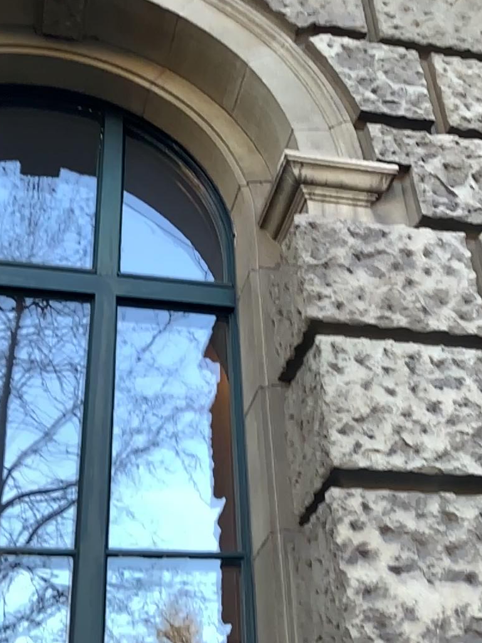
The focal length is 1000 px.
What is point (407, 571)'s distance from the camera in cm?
272

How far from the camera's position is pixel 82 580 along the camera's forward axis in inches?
124

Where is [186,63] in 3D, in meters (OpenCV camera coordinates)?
(-0.23, -1.08, 4.14)

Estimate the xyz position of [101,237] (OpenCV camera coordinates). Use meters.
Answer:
(-0.55, -0.33, 3.95)

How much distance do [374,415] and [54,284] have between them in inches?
55.1

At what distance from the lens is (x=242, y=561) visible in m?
3.42

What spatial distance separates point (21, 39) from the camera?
13.1ft

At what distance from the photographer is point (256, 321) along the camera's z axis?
146 inches

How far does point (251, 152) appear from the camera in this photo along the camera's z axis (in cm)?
402

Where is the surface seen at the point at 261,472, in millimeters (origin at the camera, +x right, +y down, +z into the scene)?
(70, 499, 3422)

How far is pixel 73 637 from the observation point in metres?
3.06

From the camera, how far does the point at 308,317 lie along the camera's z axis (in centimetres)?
322

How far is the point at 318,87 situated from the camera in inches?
155
